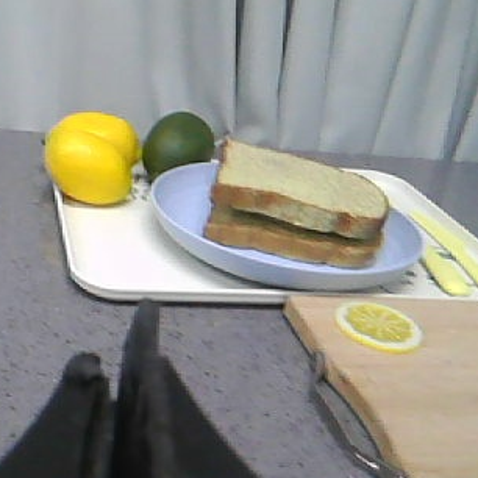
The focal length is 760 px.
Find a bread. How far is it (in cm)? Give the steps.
Position in the image: (305, 192)
Edge pixels: (219, 169), (387, 215)
Size in the image = √((387 − 219)² + (215 − 169)²) = 174 px
Real size ≈ 13.5 cm
Distance = focal length × real size ÷ size in the image = 760 × 13.5 ÷ 174 = 59.0 cm
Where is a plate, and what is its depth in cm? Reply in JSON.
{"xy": [180, 192], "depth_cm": 67.9}
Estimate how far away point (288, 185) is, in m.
0.614
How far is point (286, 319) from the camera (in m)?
0.549
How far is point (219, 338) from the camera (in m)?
0.516
